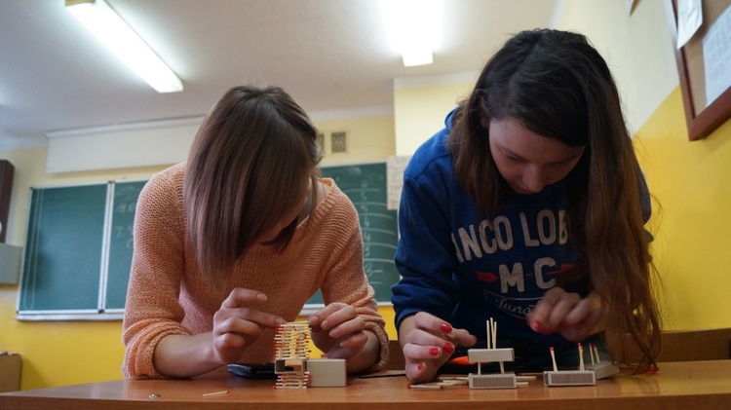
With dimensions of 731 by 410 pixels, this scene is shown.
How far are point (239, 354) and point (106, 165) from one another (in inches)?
155

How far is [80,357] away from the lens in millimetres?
4078

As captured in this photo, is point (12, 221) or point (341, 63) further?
point (12, 221)

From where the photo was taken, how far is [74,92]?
378 cm

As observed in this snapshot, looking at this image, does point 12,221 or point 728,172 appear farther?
point 12,221

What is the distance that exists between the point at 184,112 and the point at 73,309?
5.38 ft

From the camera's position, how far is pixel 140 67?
3.40 metres

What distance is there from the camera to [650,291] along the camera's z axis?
82 cm

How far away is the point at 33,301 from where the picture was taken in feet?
13.7

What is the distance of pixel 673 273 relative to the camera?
1.53 m

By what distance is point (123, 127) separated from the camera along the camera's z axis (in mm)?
4352

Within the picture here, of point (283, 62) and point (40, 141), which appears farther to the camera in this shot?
point (40, 141)

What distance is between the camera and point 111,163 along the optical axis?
4336 mm

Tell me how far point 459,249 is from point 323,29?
2414 mm

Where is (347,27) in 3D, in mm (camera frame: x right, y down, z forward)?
(-99, -974, 3082)

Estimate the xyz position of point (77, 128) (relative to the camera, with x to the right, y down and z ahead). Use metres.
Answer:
(-2.26, -0.60, 4.40)

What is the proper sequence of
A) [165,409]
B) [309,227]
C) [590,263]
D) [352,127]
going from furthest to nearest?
[352,127]
[309,227]
[590,263]
[165,409]

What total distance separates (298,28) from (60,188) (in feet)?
8.13

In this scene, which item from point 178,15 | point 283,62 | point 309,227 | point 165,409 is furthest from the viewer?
point 283,62

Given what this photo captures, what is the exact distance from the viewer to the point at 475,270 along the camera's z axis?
97 cm

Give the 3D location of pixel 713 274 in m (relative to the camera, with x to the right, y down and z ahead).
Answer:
(0.78, 0.15, 1.26)

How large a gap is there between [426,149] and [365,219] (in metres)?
2.81

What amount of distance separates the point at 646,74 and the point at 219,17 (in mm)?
2156
